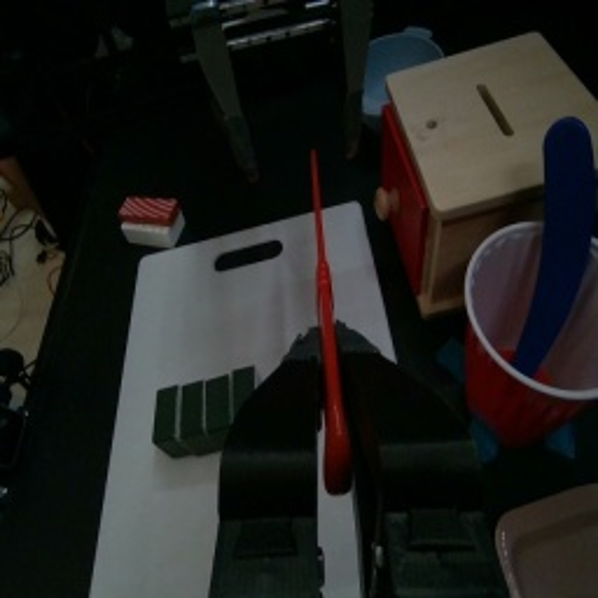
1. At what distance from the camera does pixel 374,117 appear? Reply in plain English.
466 mm, roughly.
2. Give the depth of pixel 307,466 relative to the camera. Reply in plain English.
Roughly 71 mm.
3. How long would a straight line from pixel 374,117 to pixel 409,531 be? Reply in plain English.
Best guess: 453 mm.
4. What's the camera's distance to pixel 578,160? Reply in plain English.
The camera is 221 mm from pixel 578,160.
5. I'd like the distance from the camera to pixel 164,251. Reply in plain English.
Roughly 466 mm from the viewpoint.
